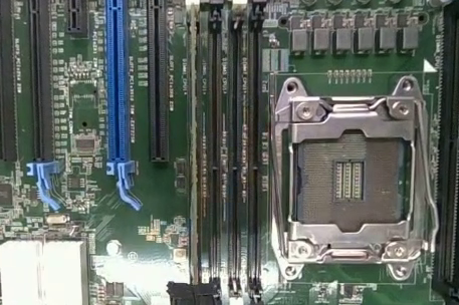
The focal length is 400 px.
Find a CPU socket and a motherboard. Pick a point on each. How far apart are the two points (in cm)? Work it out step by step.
CPU socket: pixel (352, 188), depth ~ 19.9 cm
Motherboard: pixel (249, 112), depth ~ 20.0 cm
Difference across the image ~ 6.4 cm
Depth difference = 20.0 - 19.9 = 0.1 cm
Total distance = sqrt(difference across the image**2 + depth difference**2) = sqrt(6.4**2 + 0.1**2) = 6.4 cm
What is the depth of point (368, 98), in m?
0.193
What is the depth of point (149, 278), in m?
0.213
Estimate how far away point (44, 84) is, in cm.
20.7
